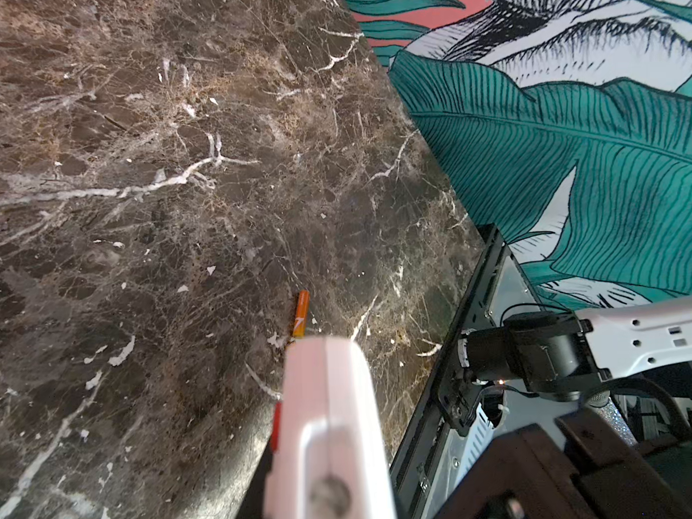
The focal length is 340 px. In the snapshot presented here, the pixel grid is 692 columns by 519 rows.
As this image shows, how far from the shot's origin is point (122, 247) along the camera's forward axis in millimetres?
234

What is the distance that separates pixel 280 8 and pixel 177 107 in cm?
23.9

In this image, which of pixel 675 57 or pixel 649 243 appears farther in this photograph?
pixel 649 243

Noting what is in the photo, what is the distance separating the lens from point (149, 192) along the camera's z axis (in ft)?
0.847

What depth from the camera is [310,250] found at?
0.357 metres

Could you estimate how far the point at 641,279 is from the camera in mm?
632

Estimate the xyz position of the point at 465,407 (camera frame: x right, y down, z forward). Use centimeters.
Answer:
(15.2, 17.8, 45.1)

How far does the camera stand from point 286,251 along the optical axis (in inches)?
13.17

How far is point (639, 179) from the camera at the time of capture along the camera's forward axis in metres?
0.558

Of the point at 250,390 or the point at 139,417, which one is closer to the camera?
the point at 139,417

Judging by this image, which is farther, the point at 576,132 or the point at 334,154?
the point at 576,132

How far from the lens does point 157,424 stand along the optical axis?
221mm

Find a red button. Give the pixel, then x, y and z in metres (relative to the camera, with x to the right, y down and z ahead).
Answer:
[276, 429], at (-0.015, 0.033, 0.069)

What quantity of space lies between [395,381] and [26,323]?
1.087ft

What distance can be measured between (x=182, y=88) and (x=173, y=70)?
0.059 feet

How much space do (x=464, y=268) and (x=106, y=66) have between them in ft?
1.712

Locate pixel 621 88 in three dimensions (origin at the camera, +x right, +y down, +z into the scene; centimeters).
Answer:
(39.1, -22.9, 51.3)

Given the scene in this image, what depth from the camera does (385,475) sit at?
6.4cm

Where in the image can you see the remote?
(331, 435)
